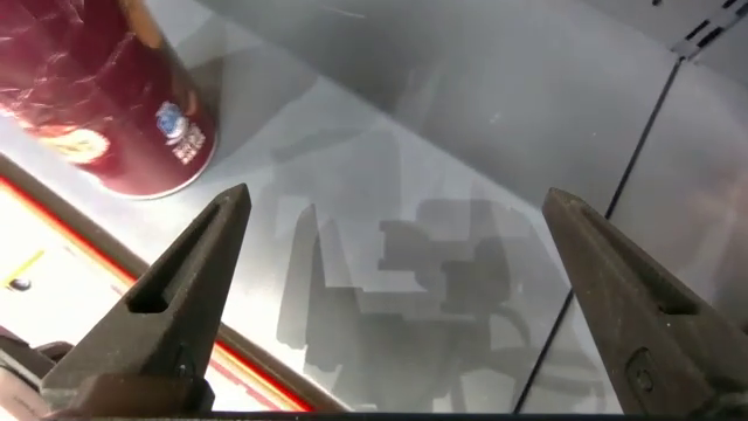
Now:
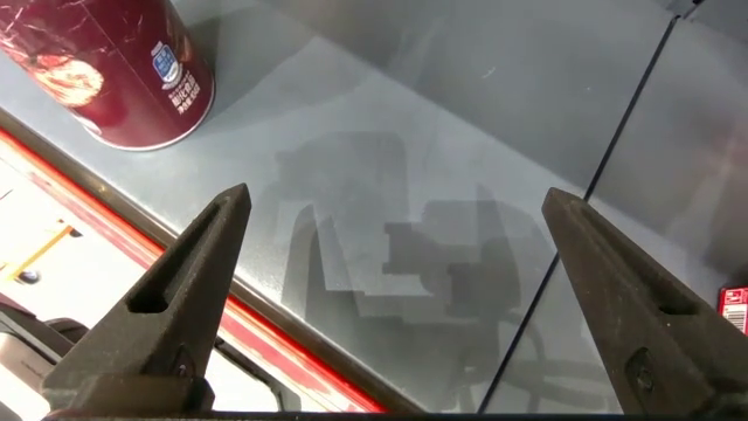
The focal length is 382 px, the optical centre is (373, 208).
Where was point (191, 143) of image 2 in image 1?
[194, 190]
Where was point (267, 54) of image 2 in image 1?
[271, 96]
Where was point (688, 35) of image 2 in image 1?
[692, 79]
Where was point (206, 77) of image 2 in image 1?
[210, 125]
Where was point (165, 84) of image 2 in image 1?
[170, 140]
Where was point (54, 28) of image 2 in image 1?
[62, 104]
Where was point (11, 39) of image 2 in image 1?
[19, 113]
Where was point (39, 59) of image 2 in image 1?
[44, 128]
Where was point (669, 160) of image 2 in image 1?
[674, 208]
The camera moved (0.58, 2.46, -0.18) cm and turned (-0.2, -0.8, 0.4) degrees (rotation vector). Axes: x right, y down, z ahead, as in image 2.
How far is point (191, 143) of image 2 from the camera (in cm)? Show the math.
Same point in image 1: (194, 190)
Lens distortion: small
Corrected for the turn = (194, 190) rotated by (0.2, 0.8, -0.4) degrees = (200, 190)
Shift in y = 190 - 143 = 47 px
Pixels from centre = 190 - 208 = -18 px
Depth = (focal length * move down - pixels from centre * move ahead) / shift = (382 * 2.46 - (-18) * (-0.18)) / 47 = (939.72 - 3.24) / 47 = 936.48 / 47 = 19.9 cm
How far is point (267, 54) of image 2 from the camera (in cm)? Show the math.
Same point in image 1: (271, 96)
Lens distortion: small
Corrected for the turn = (271, 96) rotated by (0.2, 0.8, -0.4) degrees = (276, 96)
Shift in y = 96 - 54 = 42 px
Pixels from centre = 96 - 208 = -112 px
Depth = (focal length * move down - pixels from centre * move ahead) / shift = (382 * 2.46 - (-112) * (-0.18)) / 42 = (939.72 - 20.16) / 42 = 919.56 / 42 = 21.9 cm
